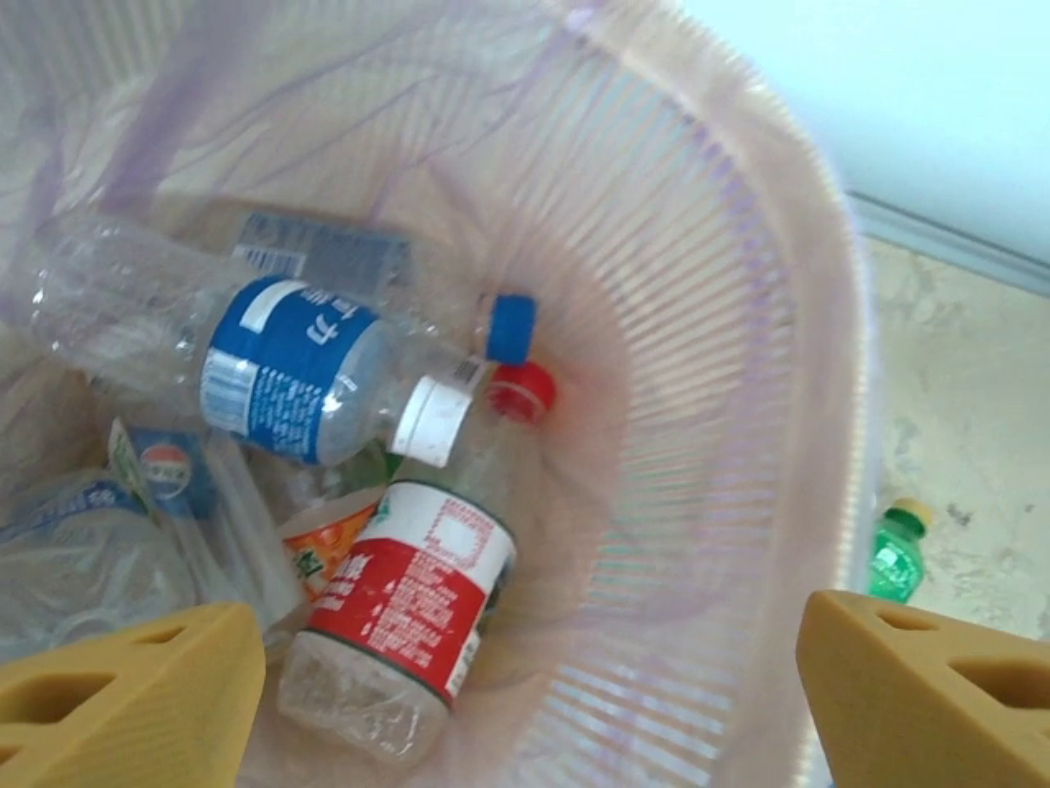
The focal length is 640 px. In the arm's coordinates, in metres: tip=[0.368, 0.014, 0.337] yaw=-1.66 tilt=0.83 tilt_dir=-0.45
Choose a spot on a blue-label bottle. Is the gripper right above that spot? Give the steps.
Blue-label bottle: at (279, 370)
Spot straight below the gripper: (373, 604)
Gap right in the picture ≈ -0.039 m
Gap up in the picture ≈ 0.075 m
Picture right, in the arm's axes = (cos(yaw), sin(yaw)) = (cos(-1.66), sin(-1.66)) = (-0.089, -0.996)
Picture up, in the arm's axes = (-sin(yaw), cos(yaw)) = (0.996, -0.089)
Move = gap right × picture right + gap up × picture up = -0.039 × (-0.089, -0.996) + 0.075 × (0.996, -0.089) = (0.078, 0.032) m
Goal = tip + move = (0.368, 0.014) + (0.078, 0.032) = (0.446, 0.046) m
Length of the move = √(0.078² + 0.032²) = 0.084 m
Lined up (within 0.02 m)? 0.084 ≥ 0.02, so no
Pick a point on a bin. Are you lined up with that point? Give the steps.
Bin: at (770, 329)
Spot straight below the gripper: (373, 604)
Gap right in the picture ≈ 0.090 m
Gap up in the picture ≈ 0.077 m
Picture right, in the arm's axes = (cos(yaw), sin(yaw)) = (cos(-1.66), sin(-1.66)) = (-0.089, -0.996)
Picture up, in the arm's axes = (-sin(yaw), cos(yaw)) = (0.996, -0.089)
Move = gap right × picture right + gap up × picture up = 0.090 × (-0.089, -0.996) + 0.077 × (0.996, -0.089) = (0.069, -0.096) m
Goal = tip + move = (0.368, 0.014) + (0.069, -0.096) = (0.437, -0.082) m
Length of the move = √(0.069² + (-0.096)²) = 0.118 m
Lined up (within 0.02 m)? 0.118 ≥ 0.02, so no
